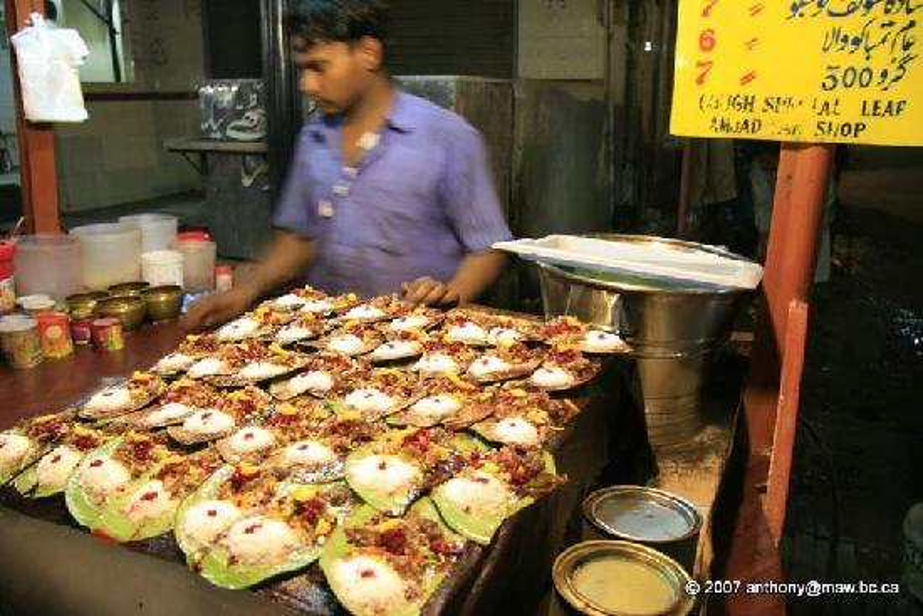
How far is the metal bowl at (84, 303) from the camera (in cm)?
318.4
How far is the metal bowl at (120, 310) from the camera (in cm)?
315.8
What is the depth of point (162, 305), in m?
3.314
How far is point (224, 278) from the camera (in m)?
3.810
